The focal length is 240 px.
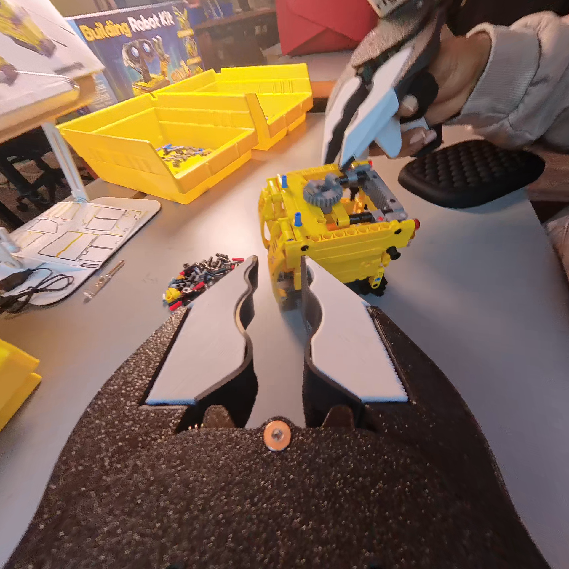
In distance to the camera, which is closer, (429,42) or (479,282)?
(429,42)

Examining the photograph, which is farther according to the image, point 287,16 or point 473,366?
point 287,16

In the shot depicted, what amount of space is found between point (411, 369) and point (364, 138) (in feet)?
0.62

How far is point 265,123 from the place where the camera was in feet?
1.50

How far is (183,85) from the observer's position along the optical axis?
1.887 ft

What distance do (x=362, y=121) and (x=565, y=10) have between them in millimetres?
1085

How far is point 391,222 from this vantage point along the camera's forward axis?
0.552ft

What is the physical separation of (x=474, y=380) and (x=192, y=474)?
21.4cm

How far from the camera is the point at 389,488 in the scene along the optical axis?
0.04 m

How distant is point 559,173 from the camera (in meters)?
1.51

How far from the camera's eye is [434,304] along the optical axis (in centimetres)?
22.7

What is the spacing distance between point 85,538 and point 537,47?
0.42 metres

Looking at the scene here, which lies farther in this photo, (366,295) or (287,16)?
(287,16)

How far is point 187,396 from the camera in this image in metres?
0.06

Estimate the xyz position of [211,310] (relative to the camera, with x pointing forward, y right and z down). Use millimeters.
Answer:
(94, -29, 10)

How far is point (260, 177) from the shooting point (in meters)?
0.43

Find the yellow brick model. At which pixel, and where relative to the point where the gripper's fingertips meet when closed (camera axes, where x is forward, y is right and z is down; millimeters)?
(335,234), offset (11, 35, -20)

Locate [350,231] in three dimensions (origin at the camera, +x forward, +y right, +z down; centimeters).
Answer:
(16.5, 4.6, -3.7)
